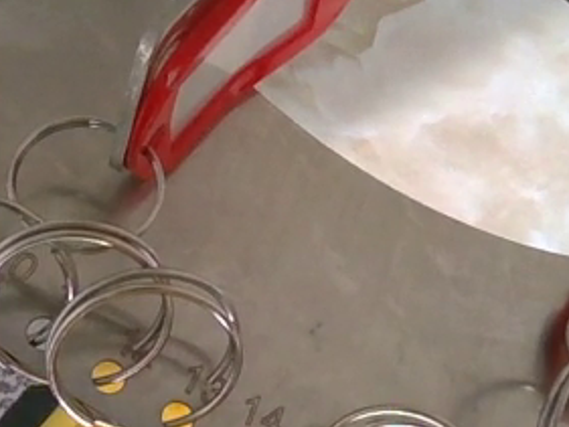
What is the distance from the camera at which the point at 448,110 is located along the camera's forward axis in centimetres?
23.4

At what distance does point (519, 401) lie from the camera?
0.11m

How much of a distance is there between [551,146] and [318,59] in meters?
0.07

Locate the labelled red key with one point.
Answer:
(250, 23)

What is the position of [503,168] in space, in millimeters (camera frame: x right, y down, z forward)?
(63, -12, 238)

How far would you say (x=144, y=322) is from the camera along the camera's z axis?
0.325ft

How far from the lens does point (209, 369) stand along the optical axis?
0.10 m

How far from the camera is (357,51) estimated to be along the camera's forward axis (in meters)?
0.24

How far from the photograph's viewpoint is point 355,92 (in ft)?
0.83

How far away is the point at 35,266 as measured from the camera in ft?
0.31

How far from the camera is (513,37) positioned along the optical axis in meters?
0.20

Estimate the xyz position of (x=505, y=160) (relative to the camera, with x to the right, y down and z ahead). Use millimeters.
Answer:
(63, -15, 234)
